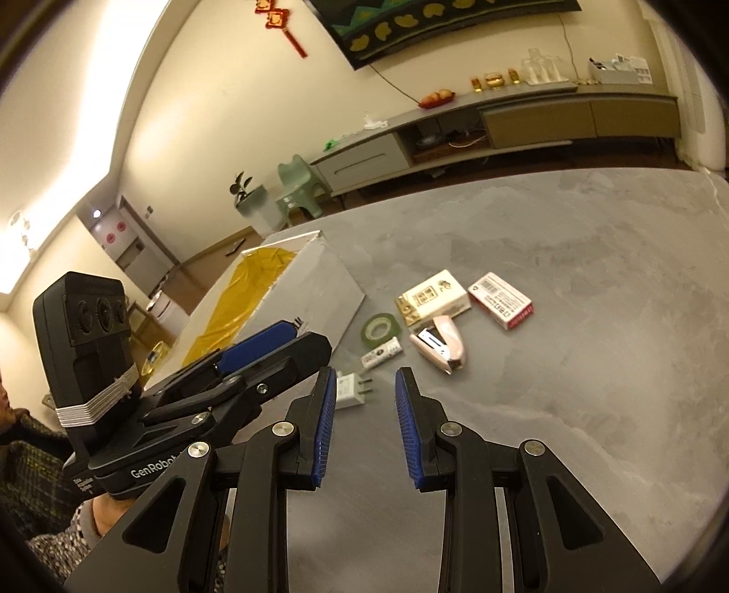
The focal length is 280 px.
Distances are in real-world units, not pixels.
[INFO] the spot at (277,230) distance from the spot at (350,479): 2.516 m
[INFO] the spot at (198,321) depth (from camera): 0.421 m
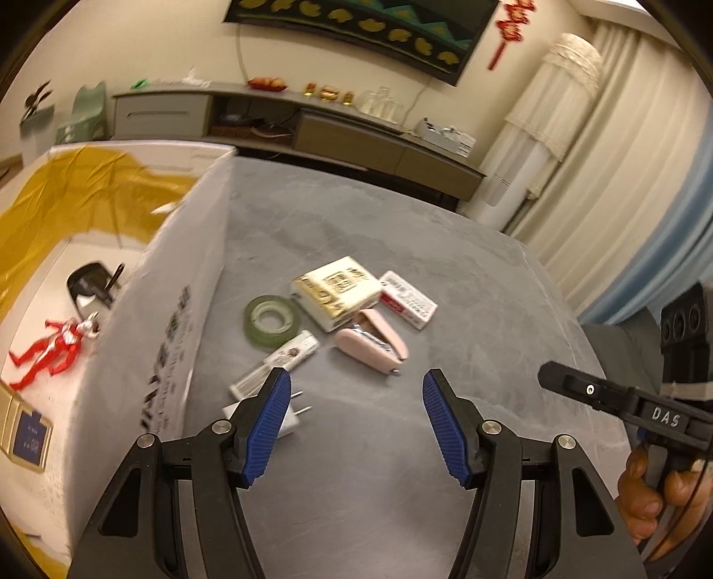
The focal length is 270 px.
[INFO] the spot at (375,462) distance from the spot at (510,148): 1.880 m
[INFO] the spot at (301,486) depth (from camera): 0.149 m
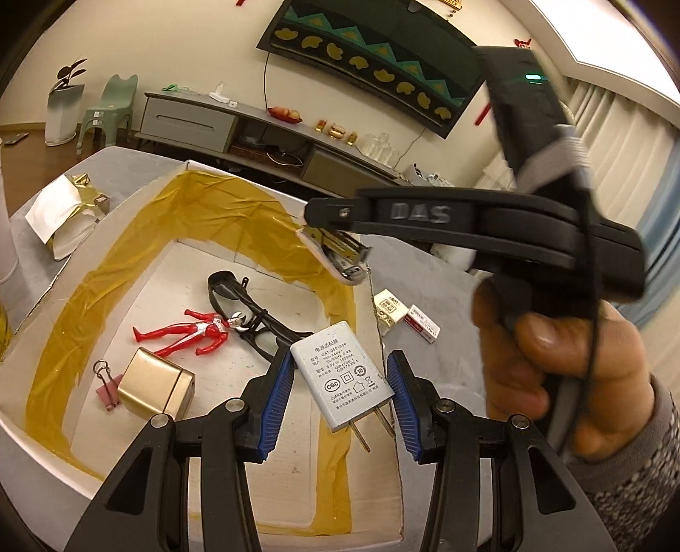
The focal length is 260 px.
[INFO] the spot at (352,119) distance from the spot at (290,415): 1.805 m
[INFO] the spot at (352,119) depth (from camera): 1.508 m
